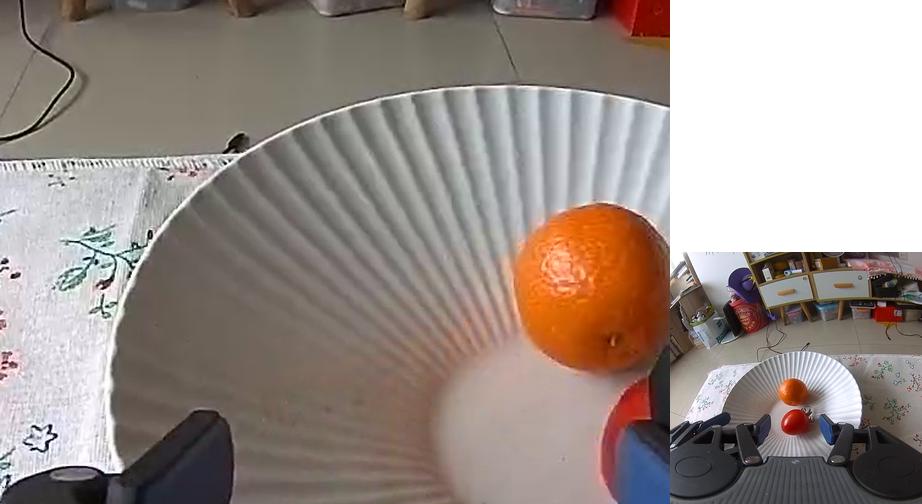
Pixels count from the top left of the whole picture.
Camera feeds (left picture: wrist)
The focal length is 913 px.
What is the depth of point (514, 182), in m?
0.26
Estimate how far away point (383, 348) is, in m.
0.22
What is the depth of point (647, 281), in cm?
20.2
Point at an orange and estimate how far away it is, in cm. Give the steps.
Location: (597, 286)
Opposite edges: (594, 203), (594, 375)
Span in pixels = 375 - 203 = 172 px
Physical span ≈ 4.0 cm
Depth = focal length · physical span / span in pixels = 913 · 4.0 / 172 = 21.2 cm
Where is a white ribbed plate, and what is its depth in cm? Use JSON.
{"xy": [329, 219], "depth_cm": 23.6}
